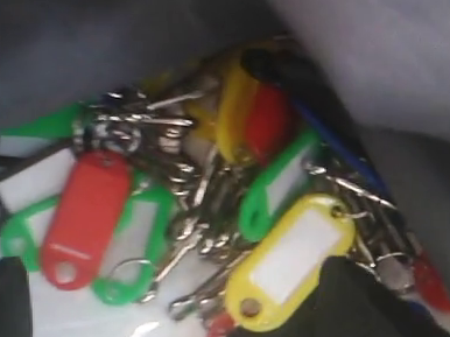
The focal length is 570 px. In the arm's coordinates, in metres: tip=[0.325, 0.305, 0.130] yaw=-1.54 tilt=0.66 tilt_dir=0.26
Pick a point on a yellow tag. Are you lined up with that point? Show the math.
Yellow tag: at (279, 274)
Spot straight below the gripper: (204, 311)
Offset right in the image ≈ 0.022 m
Offset up in the image ≈ 0.010 m
Image right, in the arm's axes = (cos(yaw), sin(yaw)) = (cos(-1.54), sin(-1.54)) = (0.031, -1.000)
Image up, in the arm's axes = (-sin(yaw), cos(yaw)) = (1.000, 0.031)
Move = offset right × image right + offset up × image up = 0.022 × (0.031, -1.000) + 0.010 × (1.000, 0.031) = (0.011, -0.022) m
New position = tip + move = (0.325, 0.305) + (0.011, -0.022) = (0.336, 0.283) m
Length of the move = √(0.011² + (-0.022)²) = 0.025 m
Lined up (within 0.02 m)? 0.025 ≥ 0.02, so no
